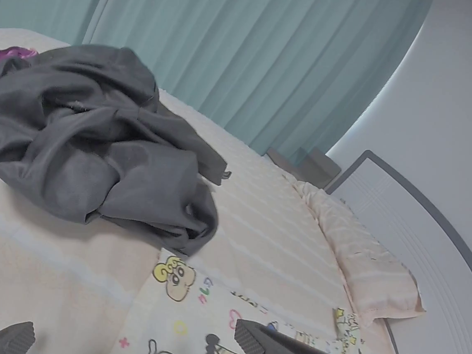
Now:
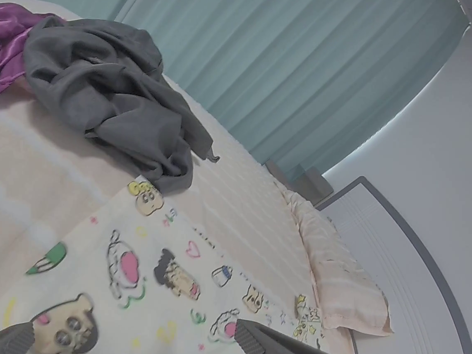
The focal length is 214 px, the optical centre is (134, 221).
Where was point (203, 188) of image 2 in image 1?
[225, 223]
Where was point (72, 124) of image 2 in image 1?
[67, 214]
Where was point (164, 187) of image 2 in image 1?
[191, 251]
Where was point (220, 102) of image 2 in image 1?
[210, 99]
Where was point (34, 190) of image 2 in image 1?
[41, 322]
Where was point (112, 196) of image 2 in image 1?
[137, 291]
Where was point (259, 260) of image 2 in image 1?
[296, 287]
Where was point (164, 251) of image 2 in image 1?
[208, 338]
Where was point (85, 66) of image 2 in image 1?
[66, 124]
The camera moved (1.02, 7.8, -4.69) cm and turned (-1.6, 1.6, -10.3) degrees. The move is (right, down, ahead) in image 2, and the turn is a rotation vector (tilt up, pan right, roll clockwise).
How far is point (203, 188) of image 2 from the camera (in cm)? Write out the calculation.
In image 1: (225, 223)
Lens distortion: small
Corrected for the turn = (225, 223) rotated by (1.6, -1.6, 10.3) degrees = (217, 233)
Disparity in y = 233 − 188 = 45 px
Pixels from centre = 233 − 221 = 12 px
Depth = (focal length × move down − pixels from centre × move ahead) / disparity = (214 × 7.8 − 12 × (-4.69)) / 45 = (1669.2 − (-56.28)) / 45 = 1725.48 / 45 = 38.3 cm
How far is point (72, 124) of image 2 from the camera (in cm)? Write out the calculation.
In image 1: (67, 214)
Lens distortion: too large to triangulate
Depth by eye ≈ 19.3 cm
